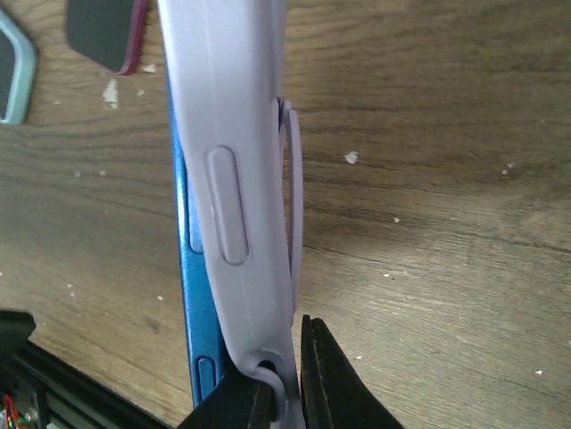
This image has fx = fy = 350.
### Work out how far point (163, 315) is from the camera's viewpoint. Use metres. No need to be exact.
Around 0.26 metres.

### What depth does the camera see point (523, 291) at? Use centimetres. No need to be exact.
Around 14 centimetres.

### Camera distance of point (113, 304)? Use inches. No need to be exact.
Around 11 inches.

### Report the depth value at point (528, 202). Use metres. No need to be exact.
Around 0.13 metres.

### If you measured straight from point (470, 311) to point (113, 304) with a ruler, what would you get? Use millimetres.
Around 262 millimetres.

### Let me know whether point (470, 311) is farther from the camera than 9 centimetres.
Yes.

